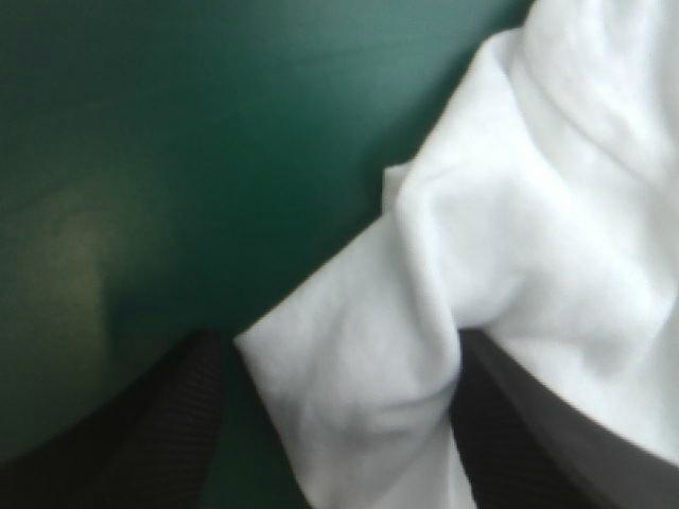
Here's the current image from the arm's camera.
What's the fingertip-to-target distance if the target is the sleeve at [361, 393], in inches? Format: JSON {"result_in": 0.5}
